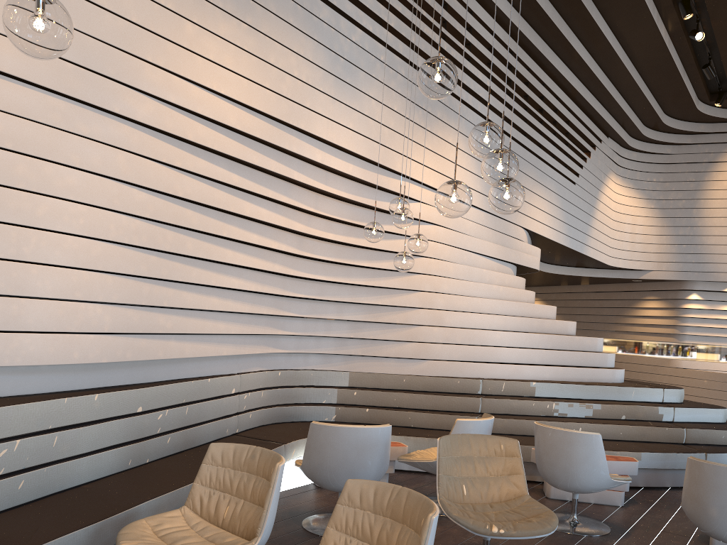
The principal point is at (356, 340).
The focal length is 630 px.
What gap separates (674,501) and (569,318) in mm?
10666

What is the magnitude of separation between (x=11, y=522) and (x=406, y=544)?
1.90 metres

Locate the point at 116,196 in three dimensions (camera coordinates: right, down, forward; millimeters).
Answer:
(-1400, -835, 3648)

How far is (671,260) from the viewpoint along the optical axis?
1262cm

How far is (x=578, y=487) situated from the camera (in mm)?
4509

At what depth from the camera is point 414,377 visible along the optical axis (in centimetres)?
664

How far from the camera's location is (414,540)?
2.38 m

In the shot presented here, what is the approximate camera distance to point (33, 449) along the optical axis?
3.23 meters

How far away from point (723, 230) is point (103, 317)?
487 inches

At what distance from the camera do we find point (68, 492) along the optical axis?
137 inches

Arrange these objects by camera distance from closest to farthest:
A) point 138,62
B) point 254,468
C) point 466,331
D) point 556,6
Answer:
point 254,468
point 138,62
point 466,331
point 556,6

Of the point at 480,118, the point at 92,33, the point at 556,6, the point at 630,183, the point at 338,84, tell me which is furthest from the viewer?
the point at 630,183

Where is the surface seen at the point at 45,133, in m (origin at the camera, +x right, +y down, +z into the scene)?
(-1.61, -1.07, 3.24)

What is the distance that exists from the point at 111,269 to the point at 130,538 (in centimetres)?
162

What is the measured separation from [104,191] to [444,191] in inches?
79.1

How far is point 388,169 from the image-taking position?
5913 mm

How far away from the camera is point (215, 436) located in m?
5.12

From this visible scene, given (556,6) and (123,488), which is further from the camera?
(556,6)

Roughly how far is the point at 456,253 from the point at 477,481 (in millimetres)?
3657

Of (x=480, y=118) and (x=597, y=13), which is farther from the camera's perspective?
(x=597, y=13)

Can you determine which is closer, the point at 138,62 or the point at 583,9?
the point at 138,62

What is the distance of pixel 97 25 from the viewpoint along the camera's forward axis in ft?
11.2

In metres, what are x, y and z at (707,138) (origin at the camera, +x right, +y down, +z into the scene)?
(6.90, -3.96, 12.29)
